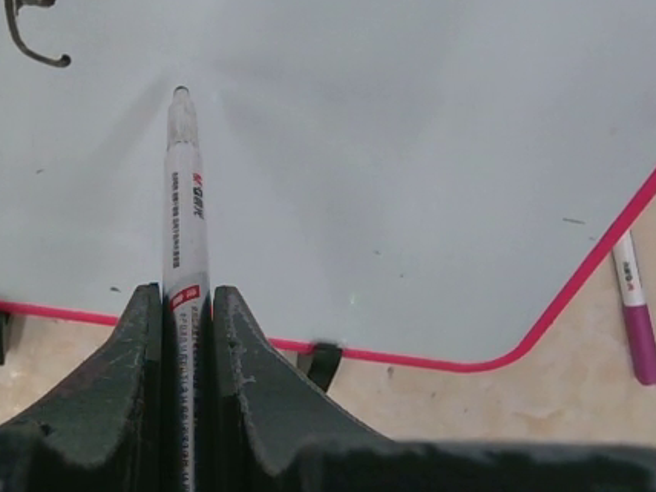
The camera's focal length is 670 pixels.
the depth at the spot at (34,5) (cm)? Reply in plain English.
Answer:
The estimated depth of the spot at (34,5) from the camera is 18.5 cm.
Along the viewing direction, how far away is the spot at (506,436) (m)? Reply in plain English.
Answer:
The range from the camera to the spot at (506,436) is 0.369 m.
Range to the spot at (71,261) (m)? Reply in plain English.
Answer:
In this image, the depth of the spot at (71,261) is roughly 0.265 m.
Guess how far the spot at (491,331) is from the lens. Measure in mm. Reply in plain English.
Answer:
From the viewpoint of this photo, the spot at (491,331) is 314 mm away.
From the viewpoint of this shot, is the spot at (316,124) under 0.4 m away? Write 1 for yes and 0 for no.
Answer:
1
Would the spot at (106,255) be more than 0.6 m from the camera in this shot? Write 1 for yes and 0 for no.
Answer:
0
